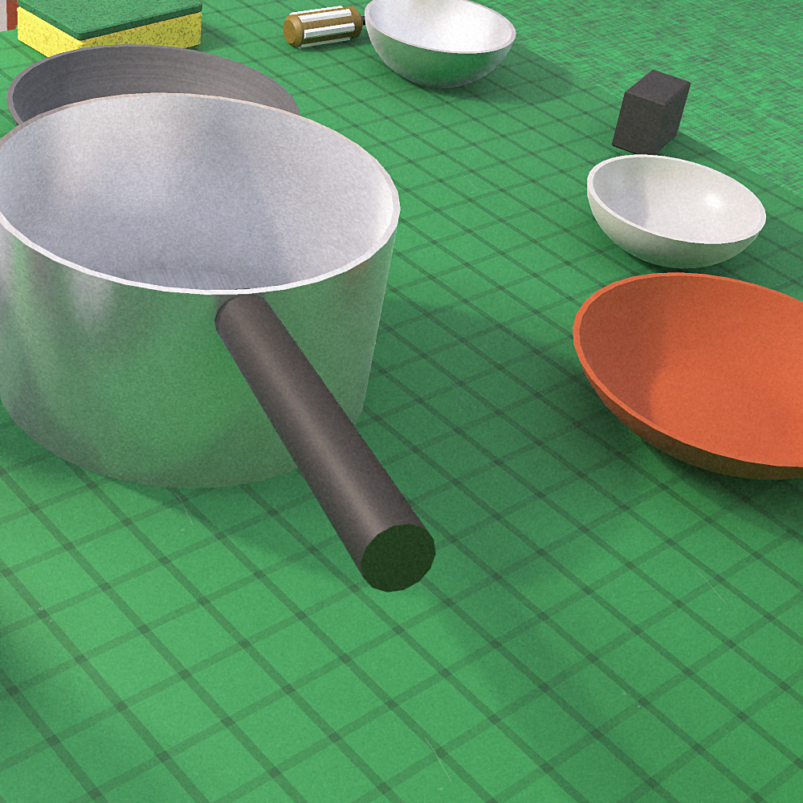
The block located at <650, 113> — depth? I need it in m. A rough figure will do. About 0.87 m.
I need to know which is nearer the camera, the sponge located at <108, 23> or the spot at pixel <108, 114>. The spot at pixel <108, 114>.
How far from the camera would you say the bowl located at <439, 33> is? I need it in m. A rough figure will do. About 0.96 m.
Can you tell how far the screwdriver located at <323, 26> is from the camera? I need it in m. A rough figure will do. About 0.94 m.
